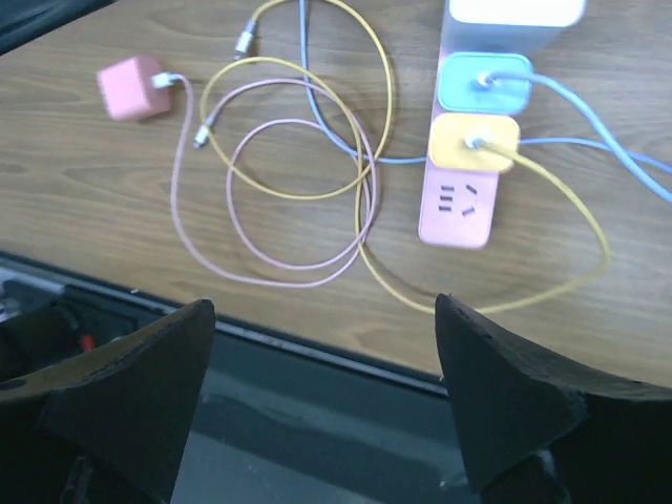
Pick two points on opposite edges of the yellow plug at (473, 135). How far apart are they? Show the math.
Real size ≈ 2.7 cm
Edges: (472, 170), (475, 114)
Apparent size = √((475 - 472)² + (170 - 114)²) = 56 px
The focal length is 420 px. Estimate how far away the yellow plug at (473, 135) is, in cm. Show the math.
Depth = focal length × real size / apparent size = 420 × 2.7 / 56 = 20.2 cm
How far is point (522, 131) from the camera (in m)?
0.26
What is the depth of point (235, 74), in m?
0.32
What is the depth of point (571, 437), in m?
0.06
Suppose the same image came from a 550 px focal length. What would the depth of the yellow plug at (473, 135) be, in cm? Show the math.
Depth = focal length × real size / apparent size = 550 × 2.7 / 56 = 26.5 cm
